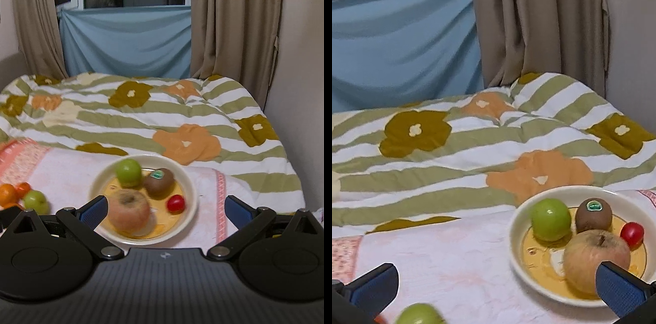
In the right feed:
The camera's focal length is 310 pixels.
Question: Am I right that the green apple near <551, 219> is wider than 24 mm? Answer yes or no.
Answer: yes

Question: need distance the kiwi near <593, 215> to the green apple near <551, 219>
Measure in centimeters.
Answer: Estimated: 5 cm.

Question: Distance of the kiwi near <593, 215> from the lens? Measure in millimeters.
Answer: Maybe 373 mm.

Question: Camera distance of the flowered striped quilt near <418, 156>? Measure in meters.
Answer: Close to 0.92 m.

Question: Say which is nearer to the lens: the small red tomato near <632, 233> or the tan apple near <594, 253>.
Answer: The tan apple is closest.

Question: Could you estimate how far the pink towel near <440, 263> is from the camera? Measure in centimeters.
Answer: It's roughly 38 cm from the lens.

